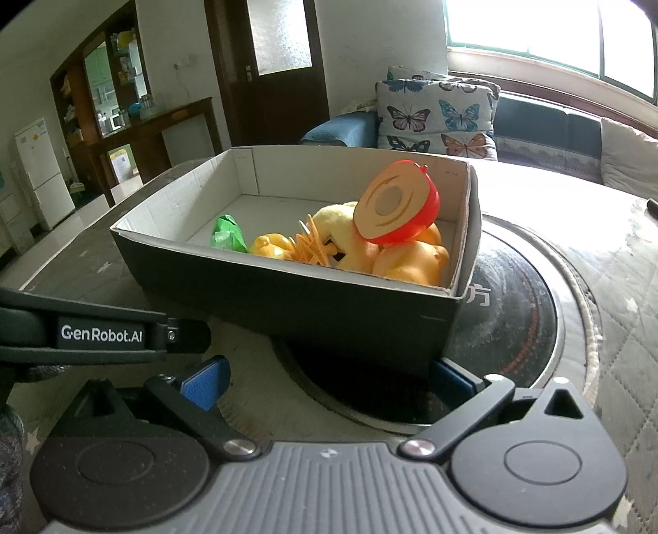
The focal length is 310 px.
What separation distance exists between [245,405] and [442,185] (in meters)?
0.247

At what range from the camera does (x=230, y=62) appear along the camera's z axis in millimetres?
1778

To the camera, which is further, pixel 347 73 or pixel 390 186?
pixel 347 73

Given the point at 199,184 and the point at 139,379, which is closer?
the point at 139,379

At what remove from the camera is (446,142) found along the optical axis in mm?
1257

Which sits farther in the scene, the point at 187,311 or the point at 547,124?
the point at 547,124

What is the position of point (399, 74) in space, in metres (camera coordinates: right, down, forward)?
(0.378, -1.122, 1.315)

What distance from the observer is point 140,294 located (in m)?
0.256

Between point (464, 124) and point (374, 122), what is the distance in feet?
1.497

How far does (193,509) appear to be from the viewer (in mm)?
36

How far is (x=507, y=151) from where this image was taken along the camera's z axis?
53.36 inches

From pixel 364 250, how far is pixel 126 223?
0.695 feet

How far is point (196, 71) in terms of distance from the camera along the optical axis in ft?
5.851

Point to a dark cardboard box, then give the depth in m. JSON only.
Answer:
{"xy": [288, 303], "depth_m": 0.163}

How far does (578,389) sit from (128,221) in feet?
1.230

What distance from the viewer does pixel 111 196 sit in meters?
1.938

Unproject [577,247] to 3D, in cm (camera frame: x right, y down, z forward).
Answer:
(25.9, -3.8, 23.8)

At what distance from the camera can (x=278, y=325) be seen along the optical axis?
0.607 feet
